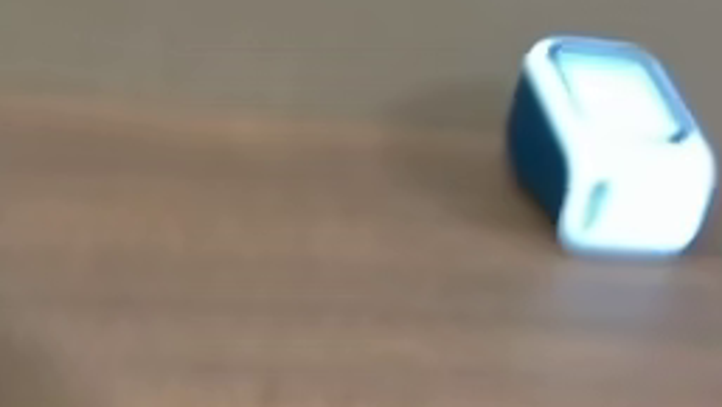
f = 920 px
The range from the camera to the surface at (212,360) is 40 cm.
The range from the camera to the surface at (504,88) is 68 cm.
The range from the camera to the surface at (512,23) is 65 cm.
